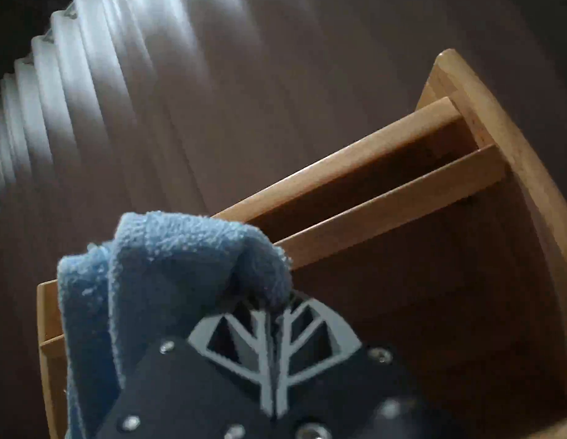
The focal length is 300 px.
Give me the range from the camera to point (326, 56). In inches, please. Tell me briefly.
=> In camera coordinates, point (326, 56) has a depth of 38.6 inches.
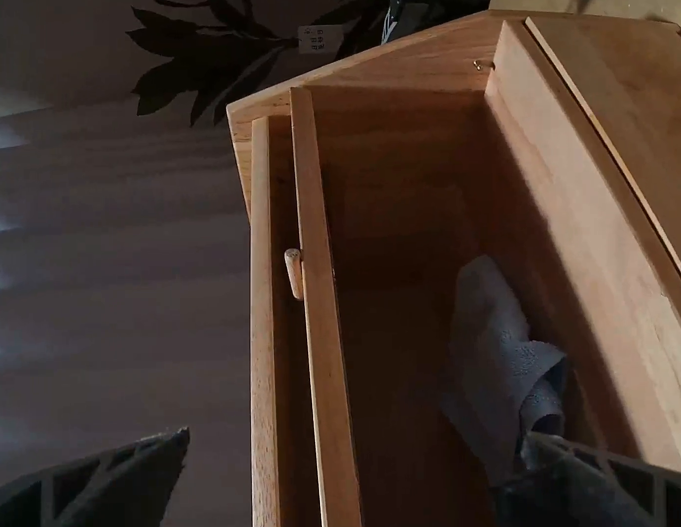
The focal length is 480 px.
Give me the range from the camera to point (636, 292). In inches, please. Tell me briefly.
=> In camera coordinates, point (636, 292) has a depth of 9.3 inches.
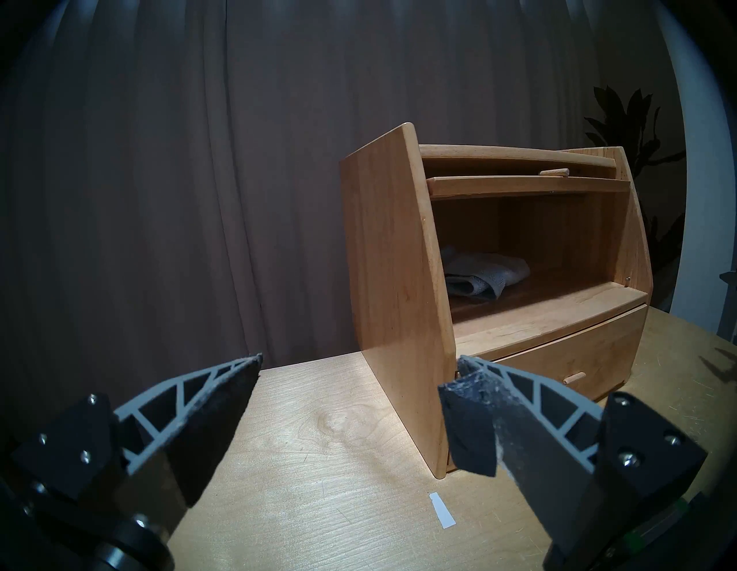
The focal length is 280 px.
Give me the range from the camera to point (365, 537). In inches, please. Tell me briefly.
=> In camera coordinates, point (365, 537) has a depth of 10.0 inches.
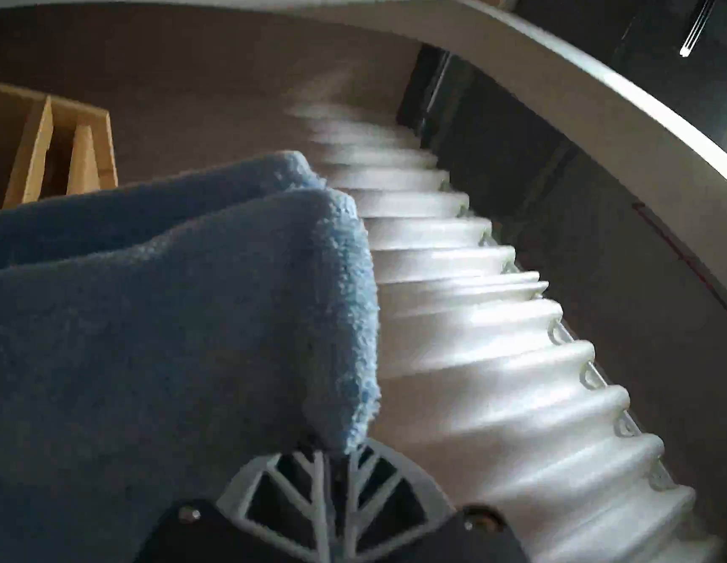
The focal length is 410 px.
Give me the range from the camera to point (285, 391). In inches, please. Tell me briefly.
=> In camera coordinates, point (285, 391) has a depth of 4.7 inches.
